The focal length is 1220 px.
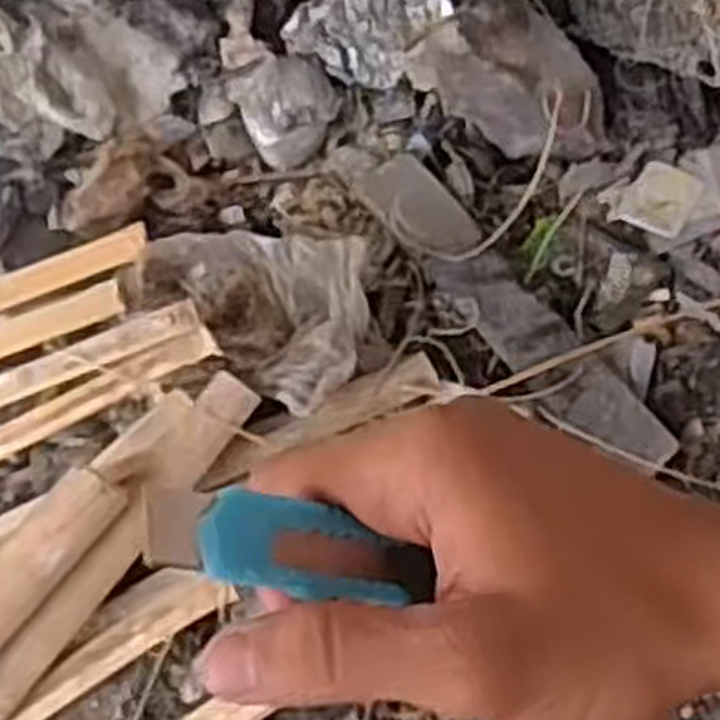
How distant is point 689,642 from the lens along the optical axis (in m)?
0.27

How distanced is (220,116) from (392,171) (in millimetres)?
133

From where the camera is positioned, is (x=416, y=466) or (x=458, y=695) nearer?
(x=458, y=695)

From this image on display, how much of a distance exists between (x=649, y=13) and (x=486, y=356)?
0.915 feet

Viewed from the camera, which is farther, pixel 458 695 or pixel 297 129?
pixel 297 129

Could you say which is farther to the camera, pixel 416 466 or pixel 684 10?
pixel 684 10

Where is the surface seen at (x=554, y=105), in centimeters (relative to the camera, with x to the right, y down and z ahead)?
(13.6, -17.9, 84.3)

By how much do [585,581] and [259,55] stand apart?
68.6cm

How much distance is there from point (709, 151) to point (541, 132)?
0.13 metres

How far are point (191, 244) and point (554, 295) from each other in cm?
25.4

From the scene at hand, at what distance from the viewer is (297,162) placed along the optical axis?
909 mm

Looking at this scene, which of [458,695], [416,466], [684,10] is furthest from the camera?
[684,10]

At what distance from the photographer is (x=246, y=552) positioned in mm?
292

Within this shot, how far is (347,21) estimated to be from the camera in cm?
90.9

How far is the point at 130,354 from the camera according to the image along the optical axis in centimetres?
80.5

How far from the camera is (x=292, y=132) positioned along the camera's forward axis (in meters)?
0.90

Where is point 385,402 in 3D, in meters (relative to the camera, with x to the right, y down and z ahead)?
(0.018, 0.028, 0.822)

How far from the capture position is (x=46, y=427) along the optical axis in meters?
0.82

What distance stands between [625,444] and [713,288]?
138mm

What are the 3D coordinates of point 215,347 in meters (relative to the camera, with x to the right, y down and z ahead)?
(-0.091, -0.008, 0.799)

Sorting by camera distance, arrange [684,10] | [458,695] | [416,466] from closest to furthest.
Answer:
[458,695], [416,466], [684,10]

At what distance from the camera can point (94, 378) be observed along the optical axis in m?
0.81

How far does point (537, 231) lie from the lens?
870 mm
